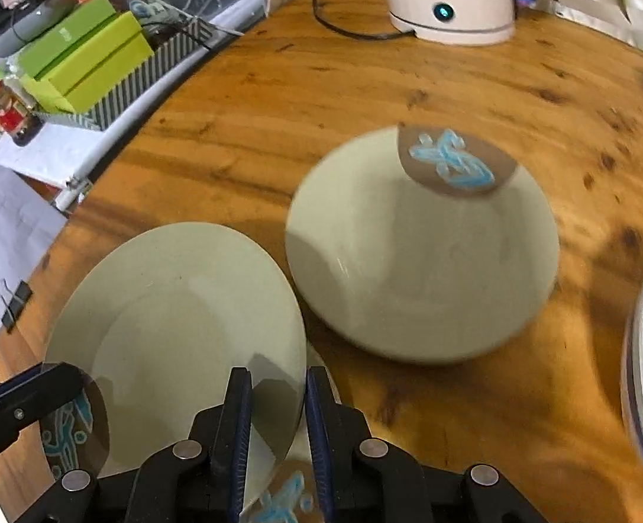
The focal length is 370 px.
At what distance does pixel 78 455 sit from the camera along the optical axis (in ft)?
0.426

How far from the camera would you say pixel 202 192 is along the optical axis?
265 mm

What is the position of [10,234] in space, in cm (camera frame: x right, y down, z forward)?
(-93.9, -10.1, 81.0)

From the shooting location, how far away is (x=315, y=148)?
0.260 meters

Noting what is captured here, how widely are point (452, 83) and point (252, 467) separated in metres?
0.306

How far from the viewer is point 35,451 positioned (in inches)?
7.18

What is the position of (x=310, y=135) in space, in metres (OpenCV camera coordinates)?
(-0.006, -0.096, 0.268)

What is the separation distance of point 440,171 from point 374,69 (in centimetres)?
15.3

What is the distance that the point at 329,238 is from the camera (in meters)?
0.201

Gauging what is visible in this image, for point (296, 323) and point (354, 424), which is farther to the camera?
point (296, 323)

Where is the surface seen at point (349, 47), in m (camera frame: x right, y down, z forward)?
(0.035, -0.223, 0.332)

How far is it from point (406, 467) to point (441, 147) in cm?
19.3

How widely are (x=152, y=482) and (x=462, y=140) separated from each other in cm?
23.2

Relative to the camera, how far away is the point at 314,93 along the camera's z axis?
0.973ft

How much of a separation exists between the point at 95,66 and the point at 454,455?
1.779 feet

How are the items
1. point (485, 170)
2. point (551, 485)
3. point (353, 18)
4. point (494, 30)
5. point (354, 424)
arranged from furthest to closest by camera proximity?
point (353, 18), point (494, 30), point (485, 170), point (551, 485), point (354, 424)

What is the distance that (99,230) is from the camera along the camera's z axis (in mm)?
278

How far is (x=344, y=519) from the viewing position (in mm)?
64

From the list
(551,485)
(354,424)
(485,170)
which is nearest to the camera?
(354,424)

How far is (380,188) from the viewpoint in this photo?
0.215m

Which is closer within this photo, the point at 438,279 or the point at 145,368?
the point at 145,368

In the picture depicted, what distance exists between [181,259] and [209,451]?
0.359 ft

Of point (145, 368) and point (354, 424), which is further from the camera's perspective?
point (145, 368)
